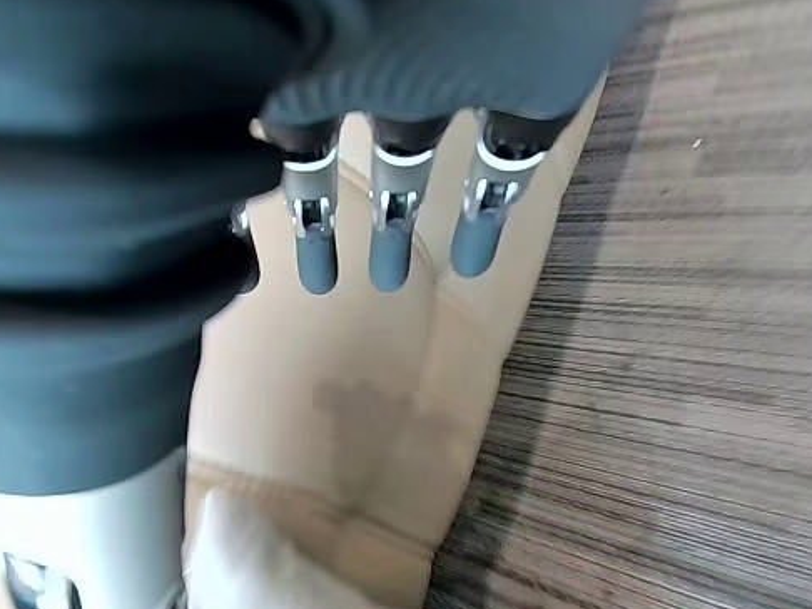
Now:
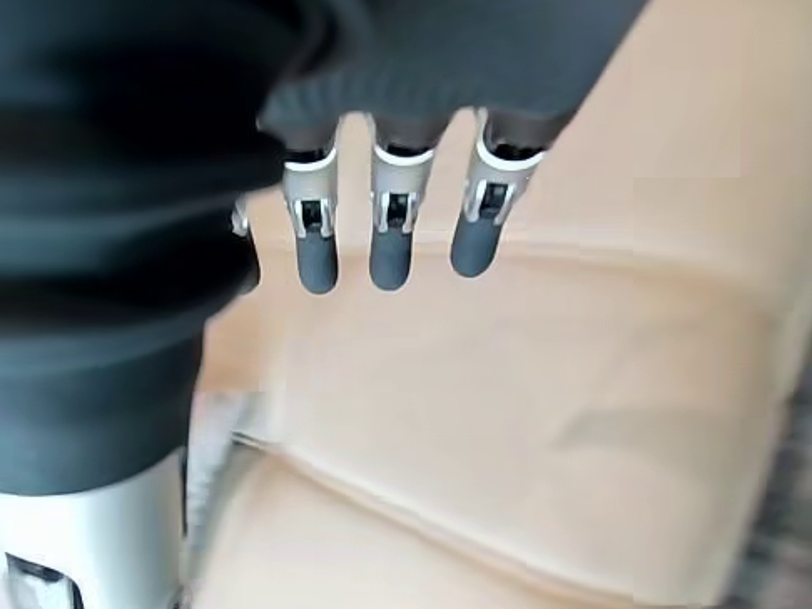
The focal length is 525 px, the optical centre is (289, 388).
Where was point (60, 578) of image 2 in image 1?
on the gripper
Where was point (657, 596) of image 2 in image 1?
[284, 477]
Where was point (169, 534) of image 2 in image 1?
on the gripper
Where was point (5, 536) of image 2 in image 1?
on the gripper
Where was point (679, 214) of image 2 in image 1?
hidden
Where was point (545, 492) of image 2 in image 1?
hidden
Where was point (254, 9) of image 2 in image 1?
on the gripper
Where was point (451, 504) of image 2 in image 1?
hidden
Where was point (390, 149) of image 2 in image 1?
on the gripper
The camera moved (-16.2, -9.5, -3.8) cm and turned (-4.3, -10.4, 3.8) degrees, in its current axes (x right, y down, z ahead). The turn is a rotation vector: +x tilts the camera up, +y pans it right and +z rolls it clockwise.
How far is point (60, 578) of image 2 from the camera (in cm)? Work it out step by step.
Match in image 1: it moves with the camera, so can't triangulate
Depth by eye ≈ 6.6 cm
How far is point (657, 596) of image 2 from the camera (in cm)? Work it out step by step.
Match in image 1: (284, 477)
Lens distortion: small
Without the rotation = (284, 477) rotated by (4.3, 10.4, -3.8) degrees = (384, 435)
Parallax in x = 384 - 657 = -273 px
Pixels from centre = 384 - 289 = 95 px
Depth = (focal length × move right - pixels from centre × move ahead) / parallax = (525 × (-16.2) - 95 × (-3.8)) / (-273) = (-8505 - (-361)) / (-273) = -8144 / (-273) = 29.8 cm
